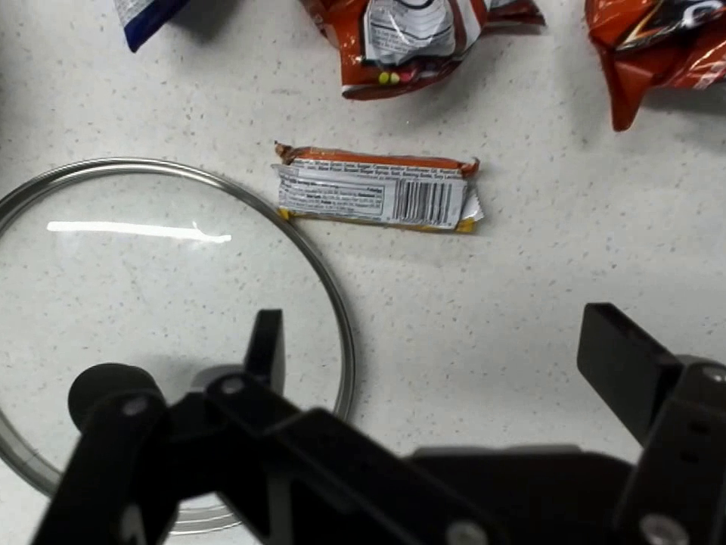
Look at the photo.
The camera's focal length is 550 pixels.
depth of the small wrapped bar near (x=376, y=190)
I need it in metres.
0.321 metres.
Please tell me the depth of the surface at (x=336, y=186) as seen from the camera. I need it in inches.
12.8 inches.
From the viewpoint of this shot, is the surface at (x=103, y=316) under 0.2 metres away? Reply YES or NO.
NO.
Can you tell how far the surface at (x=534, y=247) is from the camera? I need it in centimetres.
35.6 centimetres.
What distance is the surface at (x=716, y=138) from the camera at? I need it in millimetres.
336 millimetres.
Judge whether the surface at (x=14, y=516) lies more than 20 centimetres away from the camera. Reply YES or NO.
YES.
